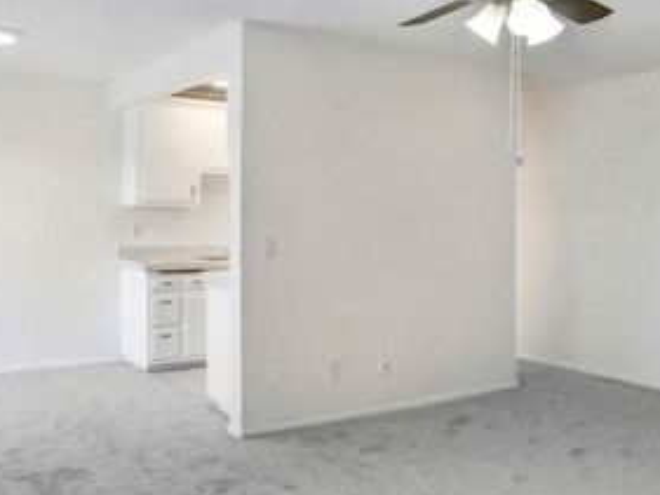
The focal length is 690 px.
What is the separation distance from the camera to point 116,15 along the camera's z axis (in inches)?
149

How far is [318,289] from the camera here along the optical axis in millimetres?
4306

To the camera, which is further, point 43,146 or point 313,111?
point 43,146

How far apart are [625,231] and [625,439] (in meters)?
2.04

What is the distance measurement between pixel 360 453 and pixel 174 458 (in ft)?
3.25

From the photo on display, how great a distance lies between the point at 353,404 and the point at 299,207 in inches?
52.3

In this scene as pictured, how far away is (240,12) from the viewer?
12.3 ft

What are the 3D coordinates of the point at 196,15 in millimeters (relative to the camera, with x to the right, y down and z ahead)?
(-765, -1320, 3816)

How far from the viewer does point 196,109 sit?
586cm

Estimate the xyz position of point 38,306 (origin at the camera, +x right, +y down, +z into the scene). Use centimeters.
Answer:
(-243, 48, 562)

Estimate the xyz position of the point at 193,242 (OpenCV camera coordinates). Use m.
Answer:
(-1.28, -0.05, 6.34)

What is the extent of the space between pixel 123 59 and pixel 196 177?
1.33 meters

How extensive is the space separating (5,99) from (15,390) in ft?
7.61

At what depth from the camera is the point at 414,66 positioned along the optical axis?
473cm

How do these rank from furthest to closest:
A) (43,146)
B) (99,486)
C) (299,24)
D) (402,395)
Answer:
(43,146) → (402,395) → (299,24) → (99,486)

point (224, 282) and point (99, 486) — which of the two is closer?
point (99, 486)

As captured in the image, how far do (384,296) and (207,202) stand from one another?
2.44 metres

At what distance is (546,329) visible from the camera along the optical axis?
6.27m

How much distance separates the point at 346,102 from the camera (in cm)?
440

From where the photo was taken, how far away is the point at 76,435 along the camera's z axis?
3.96m

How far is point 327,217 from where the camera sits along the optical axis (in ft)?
14.2

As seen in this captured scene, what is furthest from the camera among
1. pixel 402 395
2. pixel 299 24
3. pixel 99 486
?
pixel 402 395

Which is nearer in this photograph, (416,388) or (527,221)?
(416,388)
